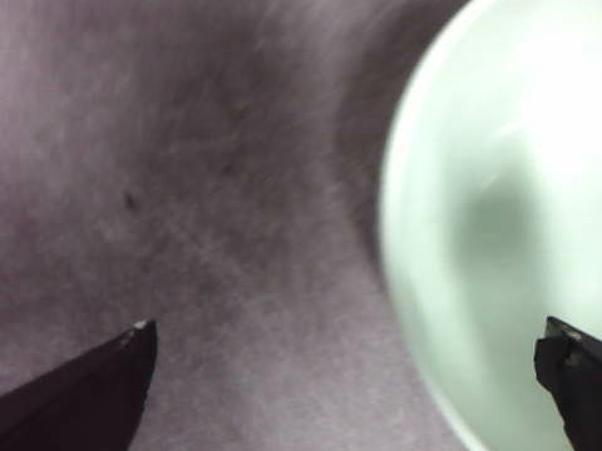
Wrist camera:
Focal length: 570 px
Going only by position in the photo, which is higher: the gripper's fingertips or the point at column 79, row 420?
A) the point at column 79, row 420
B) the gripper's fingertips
B) the gripper's fingertips
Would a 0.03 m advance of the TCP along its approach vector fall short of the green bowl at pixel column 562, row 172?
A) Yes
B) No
A) Yes
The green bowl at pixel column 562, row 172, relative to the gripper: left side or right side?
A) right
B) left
A) right
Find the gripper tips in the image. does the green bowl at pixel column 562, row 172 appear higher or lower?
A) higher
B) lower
A) higher
